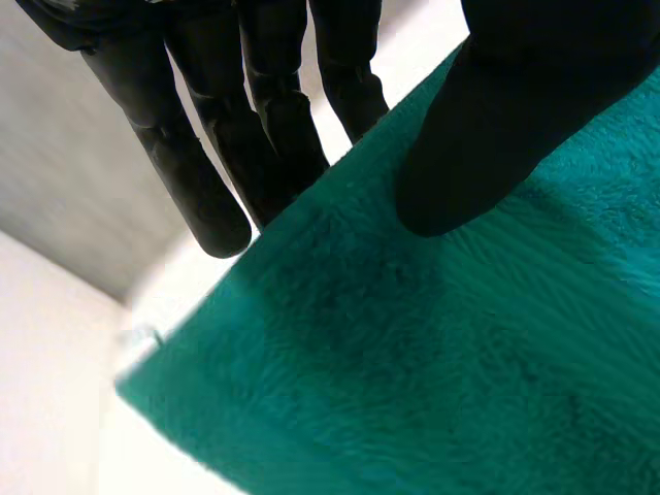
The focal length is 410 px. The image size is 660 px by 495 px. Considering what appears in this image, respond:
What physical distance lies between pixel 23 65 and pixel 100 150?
0.123 m

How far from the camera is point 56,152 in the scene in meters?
0.539

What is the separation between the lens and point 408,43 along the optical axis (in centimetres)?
57.4

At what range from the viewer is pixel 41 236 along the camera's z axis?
57.2 centimetres

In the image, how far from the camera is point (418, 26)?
0.589 meters

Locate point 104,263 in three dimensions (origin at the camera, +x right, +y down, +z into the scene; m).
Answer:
(-0.347, 0.019, 0.616)

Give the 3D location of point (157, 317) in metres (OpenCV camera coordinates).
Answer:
(-0.230, 0.088, 0.533)

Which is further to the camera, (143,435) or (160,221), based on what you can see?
(160,221)

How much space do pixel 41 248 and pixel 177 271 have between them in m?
0.203

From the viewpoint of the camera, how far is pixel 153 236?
24.63 inches

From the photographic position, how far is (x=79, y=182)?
0.562 metres

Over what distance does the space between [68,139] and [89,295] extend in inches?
8.71

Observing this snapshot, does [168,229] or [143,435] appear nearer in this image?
[143,435]

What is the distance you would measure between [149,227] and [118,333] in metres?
0.162

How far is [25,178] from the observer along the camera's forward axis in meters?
0.537

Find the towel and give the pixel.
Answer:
[433, 361]

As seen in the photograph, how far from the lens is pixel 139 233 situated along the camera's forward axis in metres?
0.617
